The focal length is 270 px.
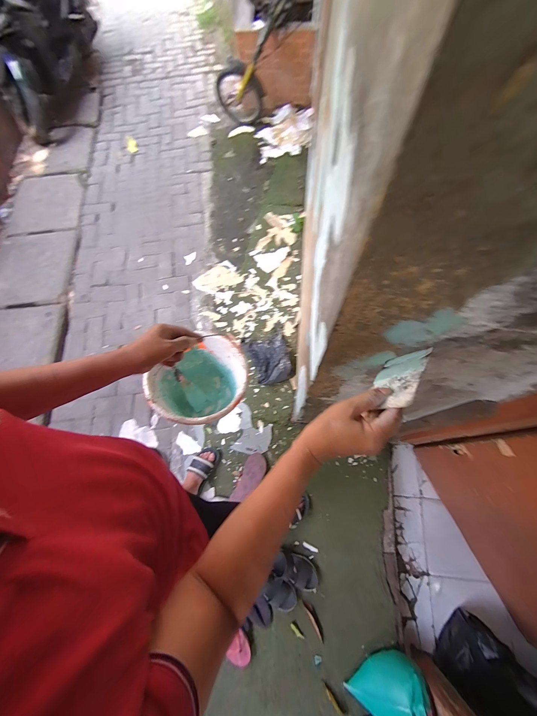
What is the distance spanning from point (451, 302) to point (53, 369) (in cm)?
57.6

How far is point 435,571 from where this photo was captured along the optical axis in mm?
1222

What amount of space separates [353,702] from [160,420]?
1.34 meters

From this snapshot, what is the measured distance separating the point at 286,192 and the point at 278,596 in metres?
2.31

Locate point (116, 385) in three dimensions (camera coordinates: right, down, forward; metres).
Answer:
(-0.863, 0.154, 1.545)

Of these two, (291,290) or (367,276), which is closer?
(367,276)

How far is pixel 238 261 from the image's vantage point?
1820mm

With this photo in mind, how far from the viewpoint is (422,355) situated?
1.241 feet

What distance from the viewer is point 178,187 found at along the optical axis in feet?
7.14

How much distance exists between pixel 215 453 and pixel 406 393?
45.67 inches

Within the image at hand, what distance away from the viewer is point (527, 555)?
3.295ft

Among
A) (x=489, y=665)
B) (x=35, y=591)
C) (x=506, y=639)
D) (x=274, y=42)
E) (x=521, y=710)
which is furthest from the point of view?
(x=274, y=42)

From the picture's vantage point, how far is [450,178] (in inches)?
8.11

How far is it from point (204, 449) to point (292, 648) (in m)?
0.84

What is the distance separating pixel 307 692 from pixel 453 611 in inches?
26.22

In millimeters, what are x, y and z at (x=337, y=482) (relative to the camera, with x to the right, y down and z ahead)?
(313, 566, 1239)

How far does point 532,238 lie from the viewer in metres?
0.25

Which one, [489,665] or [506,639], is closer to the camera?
[489,665]

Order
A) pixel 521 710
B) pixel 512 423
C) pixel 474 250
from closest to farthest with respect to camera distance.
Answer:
pixel 474 250 → pixel 512 423 → pixel 521 710

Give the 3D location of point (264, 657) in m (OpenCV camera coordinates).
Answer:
(-0.014, 1.164, 1.059)

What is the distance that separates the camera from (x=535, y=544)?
3.199 ft

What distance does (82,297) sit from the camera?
1.87 metres

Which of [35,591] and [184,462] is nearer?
[35,591]
